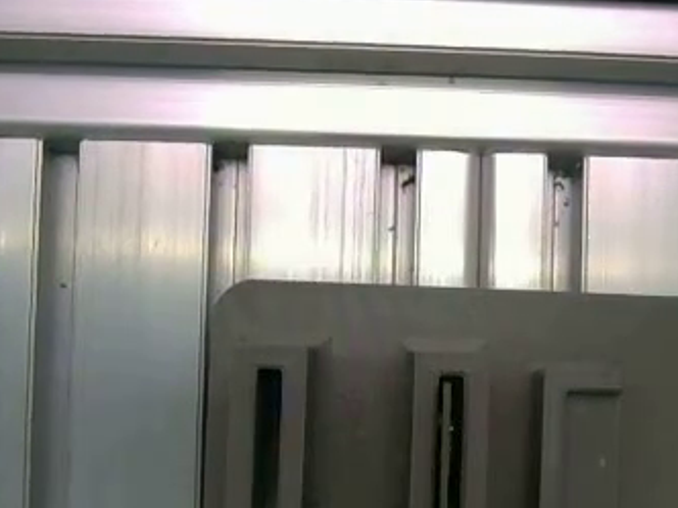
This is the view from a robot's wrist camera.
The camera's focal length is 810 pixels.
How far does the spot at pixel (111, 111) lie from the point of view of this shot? Depth: 19.8cm.
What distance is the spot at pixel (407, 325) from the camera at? Somewhere near 18.1cm.
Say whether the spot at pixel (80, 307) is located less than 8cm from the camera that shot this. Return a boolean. False
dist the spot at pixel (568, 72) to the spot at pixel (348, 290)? Around 7.5cm, point to point.
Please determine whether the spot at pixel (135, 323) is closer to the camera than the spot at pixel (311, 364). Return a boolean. False
